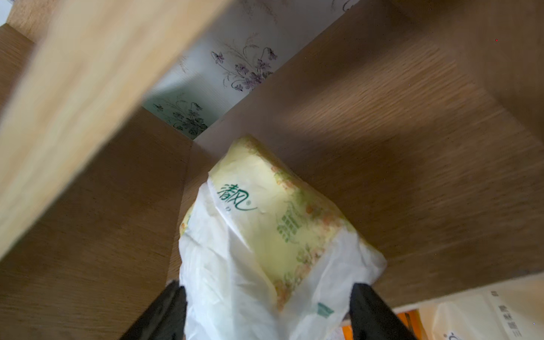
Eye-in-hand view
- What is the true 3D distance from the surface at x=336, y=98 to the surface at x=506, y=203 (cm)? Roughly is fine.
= 13
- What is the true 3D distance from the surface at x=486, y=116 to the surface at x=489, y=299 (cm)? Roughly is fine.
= 12
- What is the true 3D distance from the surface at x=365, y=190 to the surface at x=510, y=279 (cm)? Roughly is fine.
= 7
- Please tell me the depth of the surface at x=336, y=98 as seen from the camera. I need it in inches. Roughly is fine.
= 8
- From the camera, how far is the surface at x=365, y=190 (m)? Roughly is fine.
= 0.16
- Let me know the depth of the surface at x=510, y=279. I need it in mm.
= 107
